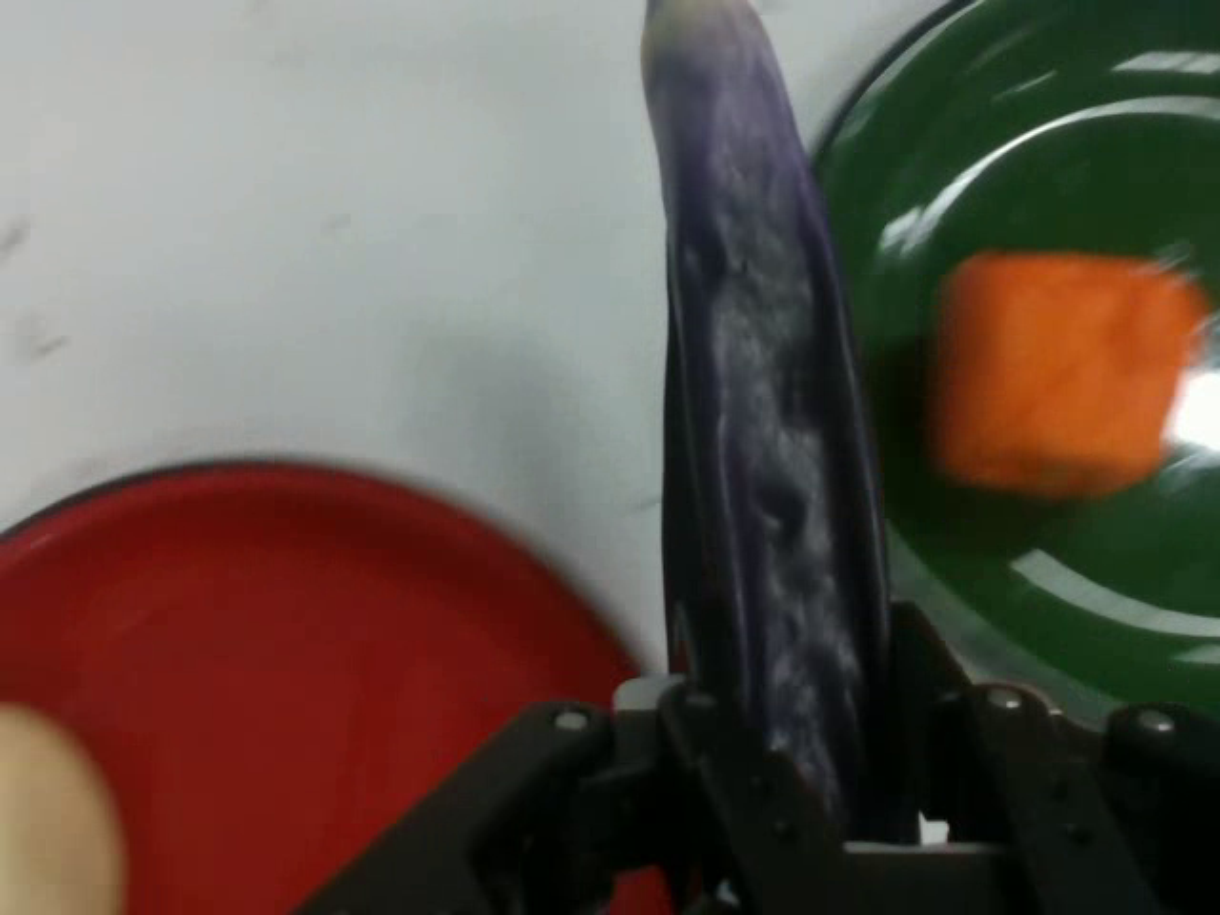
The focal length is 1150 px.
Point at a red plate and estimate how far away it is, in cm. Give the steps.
Position in the image: (277, 647)
Edges: (94, 753), (478, 522)
Span in the image = sqrt((478 - 94)**2 + (753 - 522)**2) = 448 px
True span ~ 12.3 cm
Depth = focal length * true span / span in the image = 1150 * 12.3 / 448 = 31.6 cm
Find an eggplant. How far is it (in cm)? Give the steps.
Position in the image: (776, 591)
Edges: (668, 424), (864, 414)
Span in the image = sqrt((864 - 668)**2 + (424 - 414)**2) = 196 px
True span ~ 2.9 cm
Depth = focal length * true span / span in the image = 1150 * 2.9 / 196 = 17.0 cm
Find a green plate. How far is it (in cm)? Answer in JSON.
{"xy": [1053, 124], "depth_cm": 33.3}
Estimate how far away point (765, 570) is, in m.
0.162
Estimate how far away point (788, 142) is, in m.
0.179
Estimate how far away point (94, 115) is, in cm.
36.7
